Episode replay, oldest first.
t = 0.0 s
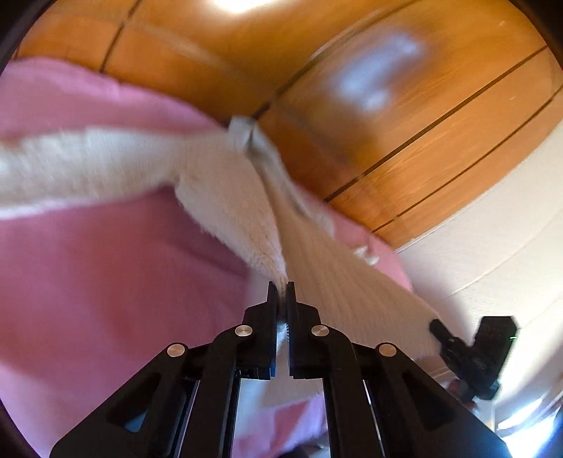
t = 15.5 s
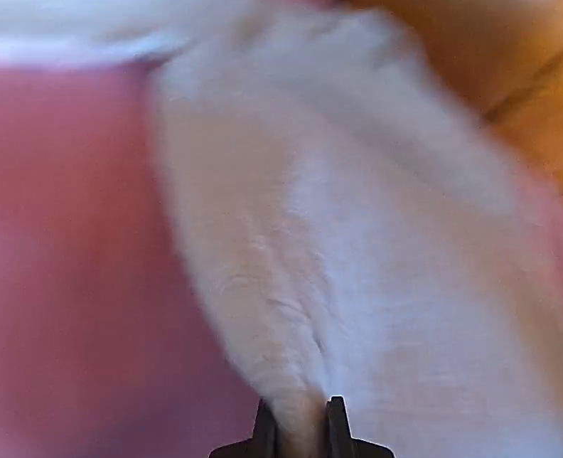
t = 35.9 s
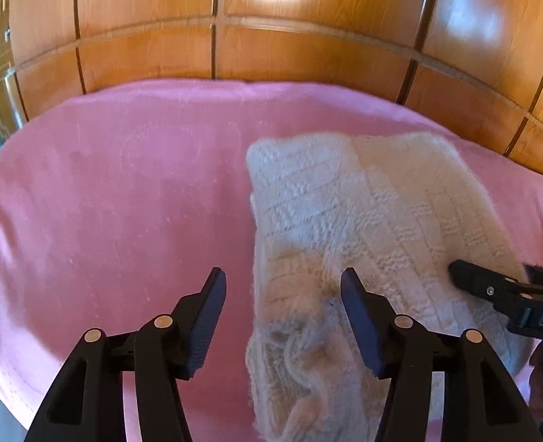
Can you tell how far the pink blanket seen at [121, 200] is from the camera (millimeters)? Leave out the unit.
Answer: 220
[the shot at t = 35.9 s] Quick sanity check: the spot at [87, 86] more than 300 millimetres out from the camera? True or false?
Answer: True
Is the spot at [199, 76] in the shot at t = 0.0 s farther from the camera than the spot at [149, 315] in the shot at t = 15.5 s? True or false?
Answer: True
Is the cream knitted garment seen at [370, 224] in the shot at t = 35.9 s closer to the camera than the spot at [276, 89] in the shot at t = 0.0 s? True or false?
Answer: True
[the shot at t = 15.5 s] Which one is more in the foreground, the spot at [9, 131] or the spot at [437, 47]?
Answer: spot at [9, 131]
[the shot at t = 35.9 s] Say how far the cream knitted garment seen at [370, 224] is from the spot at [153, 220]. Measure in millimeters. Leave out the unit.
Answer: 179
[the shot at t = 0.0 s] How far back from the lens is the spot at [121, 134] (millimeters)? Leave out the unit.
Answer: 217
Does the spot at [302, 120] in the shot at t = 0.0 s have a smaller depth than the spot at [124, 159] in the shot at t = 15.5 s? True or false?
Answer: False
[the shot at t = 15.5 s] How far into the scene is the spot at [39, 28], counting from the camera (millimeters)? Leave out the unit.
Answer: 236
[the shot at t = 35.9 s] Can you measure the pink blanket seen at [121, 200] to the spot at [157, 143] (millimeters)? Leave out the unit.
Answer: 96
